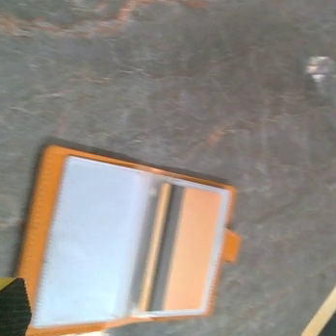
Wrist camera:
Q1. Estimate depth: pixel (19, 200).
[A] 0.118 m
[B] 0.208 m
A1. B

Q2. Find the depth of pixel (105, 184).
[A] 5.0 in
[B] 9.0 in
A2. B

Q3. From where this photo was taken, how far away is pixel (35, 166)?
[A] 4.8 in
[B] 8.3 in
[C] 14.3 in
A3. B

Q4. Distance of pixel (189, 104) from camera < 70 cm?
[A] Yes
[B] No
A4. A

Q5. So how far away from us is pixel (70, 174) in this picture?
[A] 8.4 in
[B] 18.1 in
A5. A

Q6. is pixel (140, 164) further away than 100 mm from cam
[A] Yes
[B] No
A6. A

